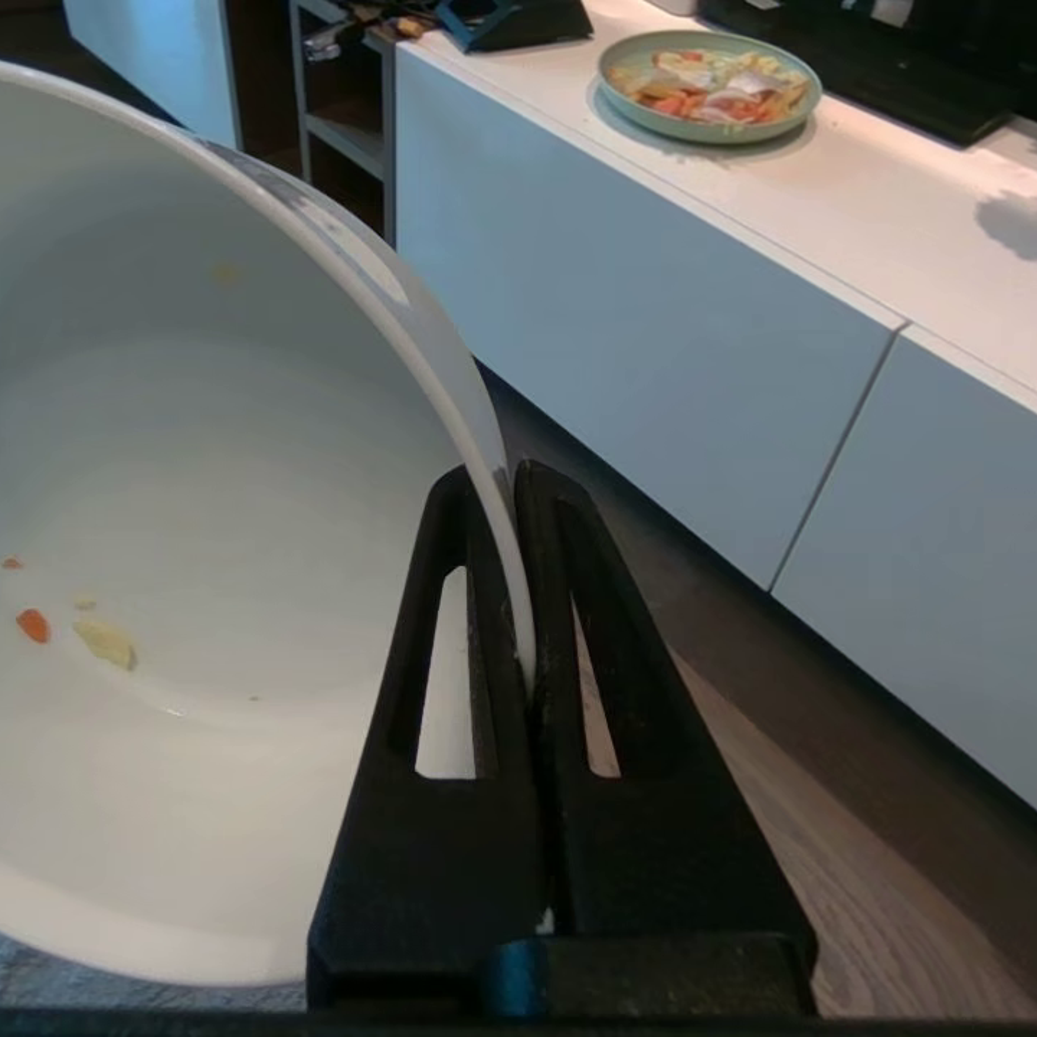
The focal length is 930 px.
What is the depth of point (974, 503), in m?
0.628
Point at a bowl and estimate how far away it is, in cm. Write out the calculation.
Location: (633, 52)
Edges: (598, 87), (820, 87)
Span in pixels = 820 - 598 = 222 px
Real span ≈ 19.3 cm
Distance = focal length * real span / span in pixels = 930 * 19.3 / 222 = 80.9 cm
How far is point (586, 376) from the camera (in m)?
0.907
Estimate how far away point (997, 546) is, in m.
0.629
